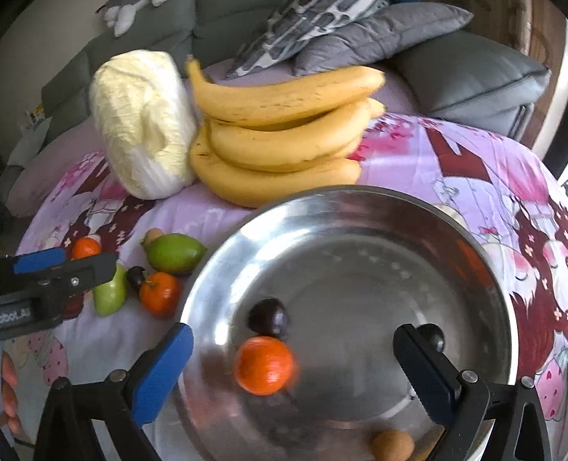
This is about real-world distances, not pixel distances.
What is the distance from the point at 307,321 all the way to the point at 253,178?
0.134m

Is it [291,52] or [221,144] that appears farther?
[291,52]

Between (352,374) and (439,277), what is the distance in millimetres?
102

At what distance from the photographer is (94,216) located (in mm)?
277

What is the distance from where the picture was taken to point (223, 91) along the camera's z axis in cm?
18.3

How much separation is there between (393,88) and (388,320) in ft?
1.458

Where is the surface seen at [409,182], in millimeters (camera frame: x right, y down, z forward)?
(133, -54, 230)

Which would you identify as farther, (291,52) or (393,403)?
(291,52)

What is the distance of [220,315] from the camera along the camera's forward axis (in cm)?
16.4

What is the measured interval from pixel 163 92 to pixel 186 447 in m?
0.292

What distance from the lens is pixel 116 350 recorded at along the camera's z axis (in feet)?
0.531

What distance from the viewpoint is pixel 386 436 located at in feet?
0.310

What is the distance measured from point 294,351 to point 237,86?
514mm

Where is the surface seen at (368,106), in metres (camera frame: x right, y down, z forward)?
(0.084, -0.129, 0.214)

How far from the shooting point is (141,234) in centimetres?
24.0

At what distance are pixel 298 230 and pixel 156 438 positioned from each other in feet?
0.684

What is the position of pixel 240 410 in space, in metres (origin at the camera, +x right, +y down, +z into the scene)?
(-0.031, 0.120, 0.127)

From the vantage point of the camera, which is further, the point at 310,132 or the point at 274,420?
the point at 310,132

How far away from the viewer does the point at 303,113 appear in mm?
200

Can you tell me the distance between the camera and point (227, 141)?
20.3 cm

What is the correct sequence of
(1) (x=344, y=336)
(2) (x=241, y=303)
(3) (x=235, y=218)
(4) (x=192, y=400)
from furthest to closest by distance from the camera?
(3) (x=235, y=218)
(2) (x=241, y=303)
(1) (x=344, y=336)
(4) (x=192, y=400)

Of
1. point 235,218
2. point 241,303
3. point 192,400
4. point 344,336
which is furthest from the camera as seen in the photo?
point 235,218

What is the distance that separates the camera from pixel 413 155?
0.839 ft
